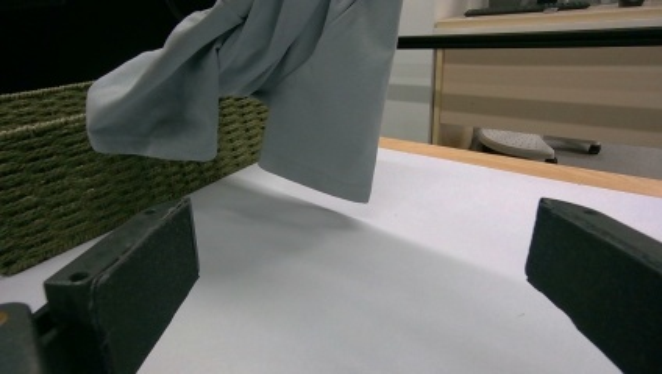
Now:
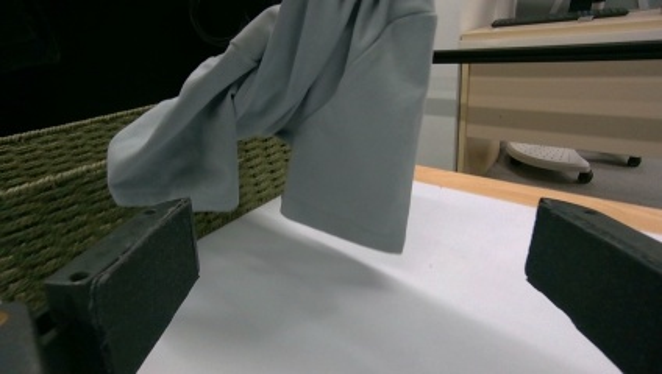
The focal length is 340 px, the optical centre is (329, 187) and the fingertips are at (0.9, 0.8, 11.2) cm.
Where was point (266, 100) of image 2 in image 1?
[248, 57]
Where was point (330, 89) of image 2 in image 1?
[308, 49]
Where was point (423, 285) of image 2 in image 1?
[389, 229]
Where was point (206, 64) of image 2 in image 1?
[193, 18]
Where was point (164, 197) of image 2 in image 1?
[144, 146]
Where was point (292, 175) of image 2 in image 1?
[270, 130]
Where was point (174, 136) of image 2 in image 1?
[157, 86]
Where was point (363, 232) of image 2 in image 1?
[334, 183]
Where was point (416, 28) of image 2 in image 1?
out of view
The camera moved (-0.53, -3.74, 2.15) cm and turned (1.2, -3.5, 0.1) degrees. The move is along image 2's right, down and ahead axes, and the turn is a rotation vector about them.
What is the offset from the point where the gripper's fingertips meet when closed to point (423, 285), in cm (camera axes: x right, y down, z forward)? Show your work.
In image 1: (389, 229)
Lens distortion: small
With the camera's turn undone = (389, 229) rotated by (-1.2, 3.5, -0.1) degrees = (411, 237)
Disparity in y = 237 − 285 = -48 px
Pixels from centre = 237 − 187 = 50 px
Depth = (focal length × move down − pixels from centre × move ahead) / disparity = (340 × (-3.74) − 50 × 2.15) / (-48) = (-1271.6 − 107.5) / (-48) = -1379.1 / (-48) = 28.7 cm
Right of the camera = (x − centre x) × depth / focal length = (423 − 329) × 28.7 / 340 = 7.9 cm
Down from the camera = (y − centre y) × depth / focal length = (285 − 187) × 28.7 / 340 = 8.3 cm
Offset = (right, down, depth) − fingertips = (7.9, 8.3, 28.7) − (0.9, 0.8, 11.2) = (7.0, 7.5, 17.5) cm
If I closed now, would that point be between the fingertips? no
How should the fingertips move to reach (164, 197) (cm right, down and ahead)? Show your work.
In image 1: (144, 146)
Lens distortion: small
With the camera's turn undone = (144, 146) rotated by (-1.2, 3.5, -0.1) degrees = (170, 155)
Disparity in y = 155 − 197 = -42 px
Pixels from centre = 155 − 187 = -32 px
Depth = (focal length × move down − pixels from centre × move ahead) / disparity = (340 × (-3.74) − (-32) × 2.15) / (-42) = (-1271.6 − (-68.8)) / (-42) = -1202.8 / (-42) = 28.6 cm
Right of the camera = (x − centre x) × depth / focal length = (164 − 329) × 28.6 / 340 = -13.9 cm
Down from the camera = (y − centre y) × depth / focal length = (197 − 187) × 28.6 / 340 = 0.8 cm
Offset = (right, down, depth) − fingertips = (-13.9, 0.8, 28.6) − (0.9, 0.8, 11.2) = (-14.8, 0.0, 17.4) cm
If I closed now, would that point be between the fingertips? no
